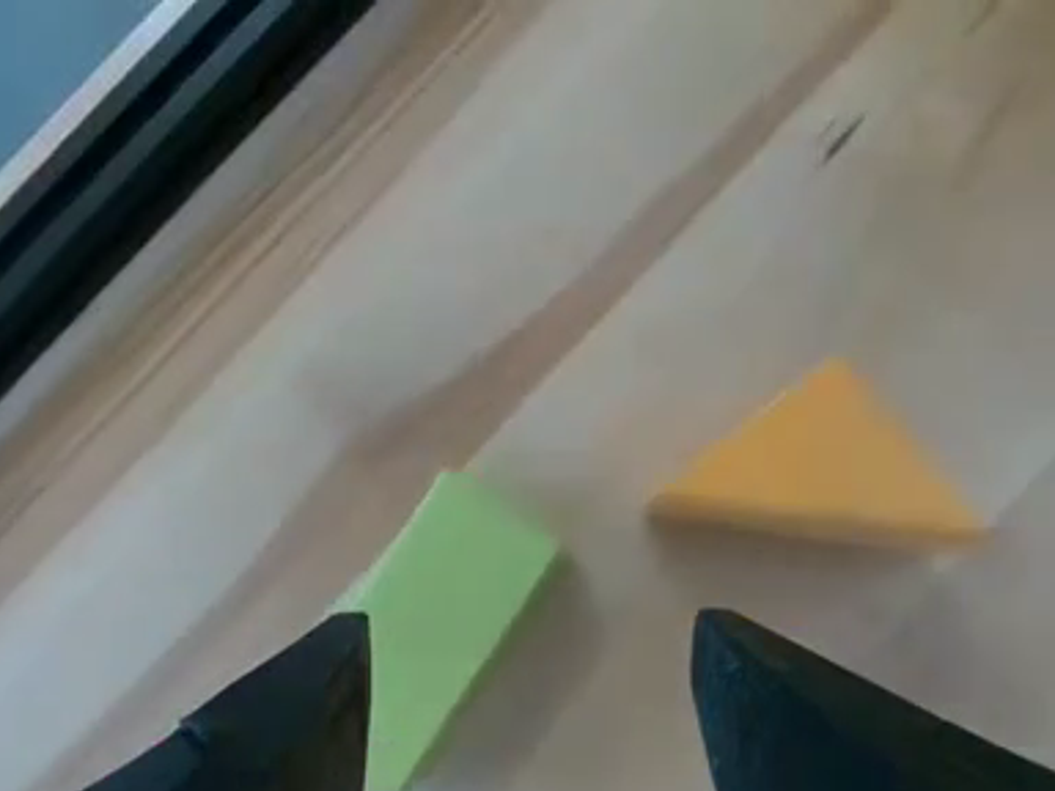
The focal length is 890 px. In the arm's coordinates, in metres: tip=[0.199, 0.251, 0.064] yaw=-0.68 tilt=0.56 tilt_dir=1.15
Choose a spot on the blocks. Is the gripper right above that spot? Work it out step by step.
Blocks: at (454, 611)
Spot straight below the gripper: (572, 664)
Offset right in the image ≈ -0.023 m
Offset up in the image ≈ 0.011 m
Image right, in the arm's axes = (cos(yaw), sin(yaw)) = (cos(-0.68), sin(-0.68)) = (0.778, -0.629)
Image up, in the arm's axes = (-sin(yaw), cos(yaw)) = (0.629, 0.778)
Move = offset right · image right + offset up · image up = -0.023 · (0.778, -0.629) + 0.011 · (0.629, 0.778) = (-0.011, 0.023) m
New position = tip + move = (0.199, 0.251) + (-0.011, 0.023) = (0.188, 0.274) m
Length of the move = √((-0.011)² + 0.023²) = 0.025 m
Lined up (within 0.02 m)? 0.025 ≥ 0.02, so no
